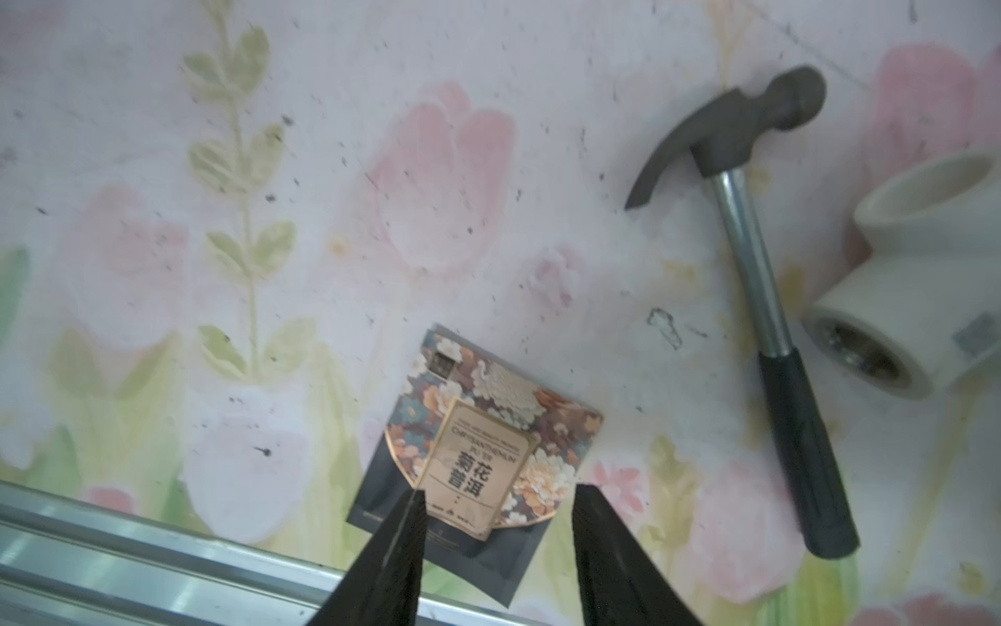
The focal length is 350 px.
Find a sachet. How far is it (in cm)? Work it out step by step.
Position in the image: (477, 461)
Edges: (387, 420), (556, 510)
Size in the image = √((556 - 387)² + (510 - 420)²) = 191 px
Physical size ≈ 8.0 cm
Depth = focal length · physical size / size in the image = 350 · 8.0 / 191 = 14.7 cm
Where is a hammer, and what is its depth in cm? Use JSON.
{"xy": [753, 272], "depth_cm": 12.4}
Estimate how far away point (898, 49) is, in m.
0.123
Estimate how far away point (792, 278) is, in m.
0.133
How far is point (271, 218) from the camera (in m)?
0.142
